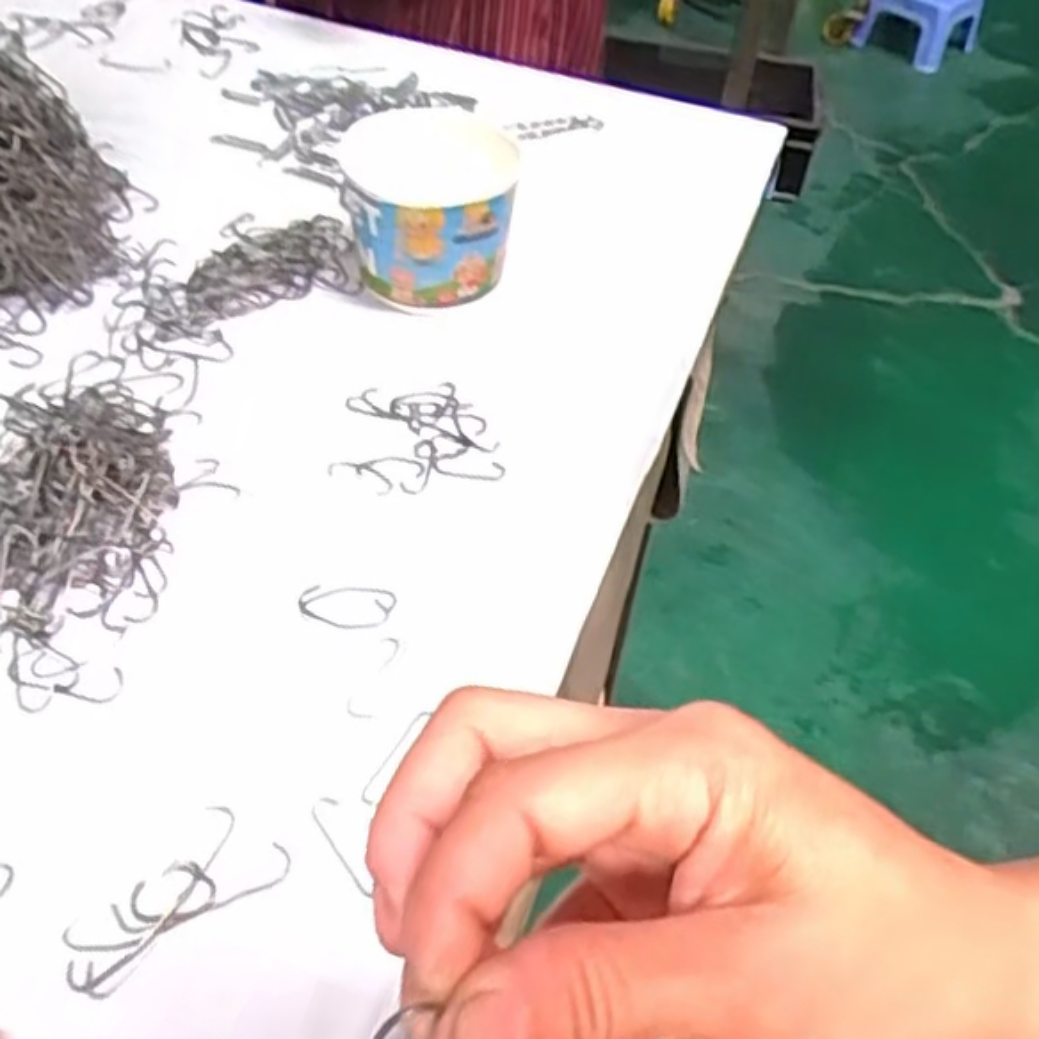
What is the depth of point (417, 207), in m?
0.522
